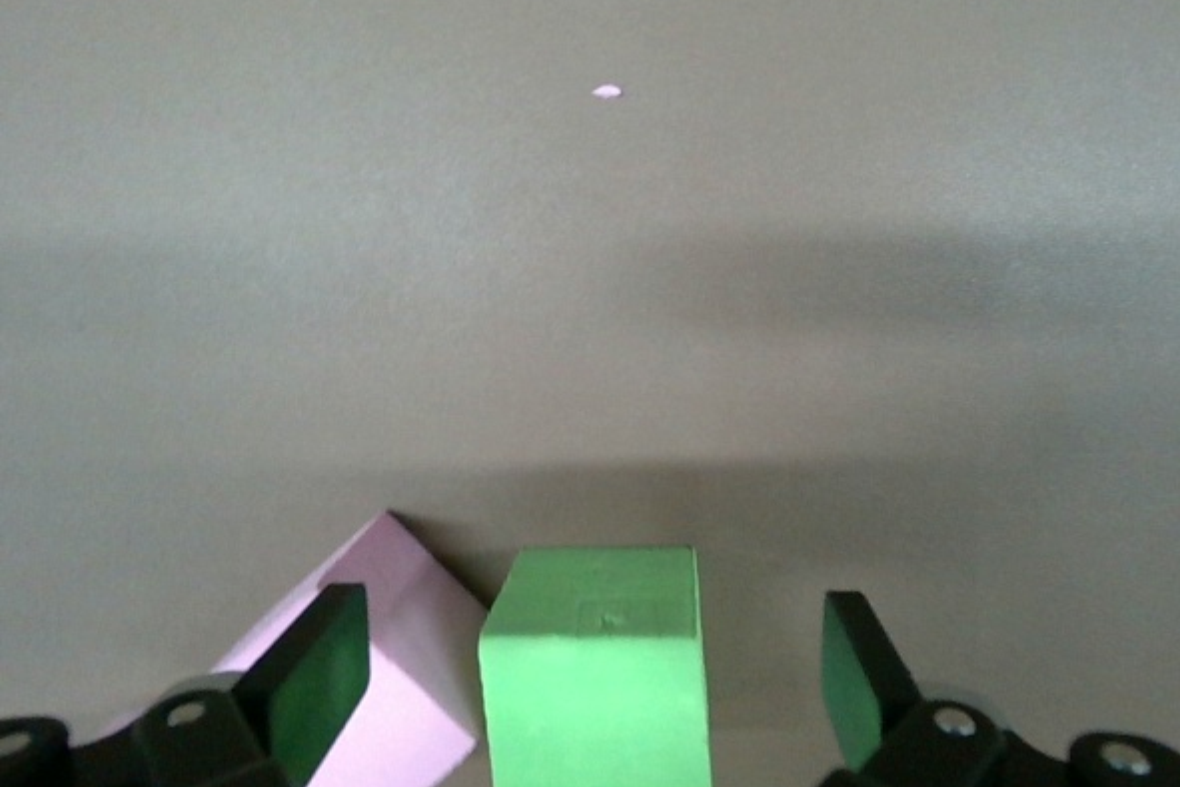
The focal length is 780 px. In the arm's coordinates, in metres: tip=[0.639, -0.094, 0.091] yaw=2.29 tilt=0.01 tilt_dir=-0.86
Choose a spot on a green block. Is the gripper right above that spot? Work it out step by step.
Green block: pixel (591, 664)
Going straight down, the gripper lands at: (618, 497)
Offset right in the picture ≈ -0.005 m
Offset up in the picture ≈ -0.028 m
Picture right, in the arm's axes = (cos(yaw), sin(yaw)) = (cos(2.29), sin(2.29)) = (-0.659, 0.752)
Picture up, in the arm's axes = (-sin(yaw), cos(yaw)) = (-0.752, -0.659)
Move = offset right × picture right + offset up × picture up = -0.005 × (-0.659, 0.752) + (-0.028) × (-0.752, -0.659) = (0.024, 0.015) m
New position = tip + move = (0.639, -0.094) + (0.024, 0.015) = (0.663, -0.079) m
Distance to move = √(0.024² + 0.015²) = 0.028 m
Lined up (within 0.02 m)? 0.028 ≥ 0.02, so no
